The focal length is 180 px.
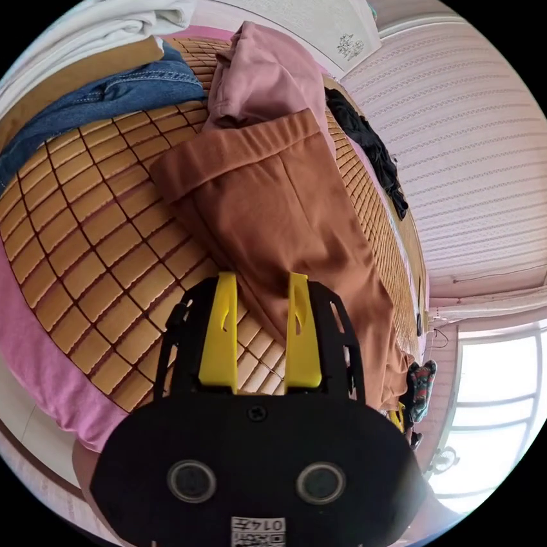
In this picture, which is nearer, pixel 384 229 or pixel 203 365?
pixel 203 365

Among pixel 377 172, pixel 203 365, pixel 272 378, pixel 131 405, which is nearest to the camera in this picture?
pixel 203 365

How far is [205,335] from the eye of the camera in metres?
0.075

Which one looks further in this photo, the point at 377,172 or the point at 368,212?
the point at 377,172

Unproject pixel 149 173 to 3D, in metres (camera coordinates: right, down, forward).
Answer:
(-0.112, -0.091, 0.126)

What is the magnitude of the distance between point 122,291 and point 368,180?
2.298 feet

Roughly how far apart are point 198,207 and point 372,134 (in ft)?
2.755

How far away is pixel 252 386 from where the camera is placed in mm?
164

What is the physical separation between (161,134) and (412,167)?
1.767m

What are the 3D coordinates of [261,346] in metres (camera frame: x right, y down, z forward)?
(-0.011, 0.076, 0.178)

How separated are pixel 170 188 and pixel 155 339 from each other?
121 mm

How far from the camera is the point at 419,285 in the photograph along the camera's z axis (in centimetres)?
101.5

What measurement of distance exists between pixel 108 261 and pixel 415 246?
1.563 metres

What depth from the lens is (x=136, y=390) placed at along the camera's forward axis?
9.9cm

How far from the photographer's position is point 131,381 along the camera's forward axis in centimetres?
9.9

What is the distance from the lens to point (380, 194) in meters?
0.618

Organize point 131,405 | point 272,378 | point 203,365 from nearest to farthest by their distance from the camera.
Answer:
point 203,365 → point 131,405 → point 272,378

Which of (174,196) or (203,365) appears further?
(174,196)

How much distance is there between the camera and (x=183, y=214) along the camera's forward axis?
0.442 ft

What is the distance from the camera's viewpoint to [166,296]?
0.422 feet

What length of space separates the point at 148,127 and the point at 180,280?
168 mm

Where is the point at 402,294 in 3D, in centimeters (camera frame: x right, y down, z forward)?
(51.5, 8.5, 61.8)

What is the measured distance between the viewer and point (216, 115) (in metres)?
0.142
